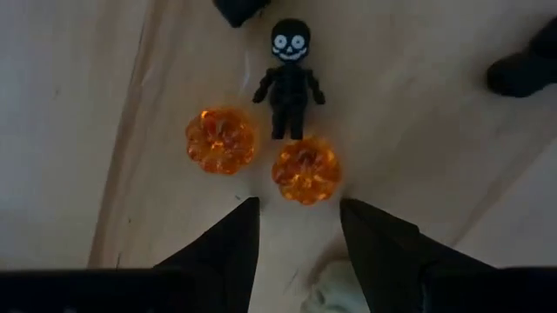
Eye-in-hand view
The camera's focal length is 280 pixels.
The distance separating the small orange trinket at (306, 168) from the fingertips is 2.0 centimeters.
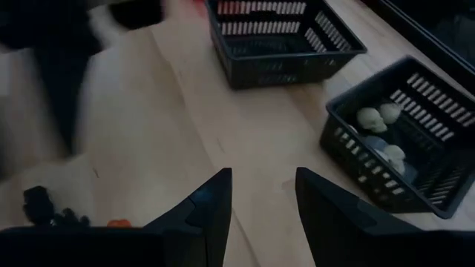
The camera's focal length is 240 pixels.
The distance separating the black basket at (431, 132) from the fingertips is 25.7 centimeters.
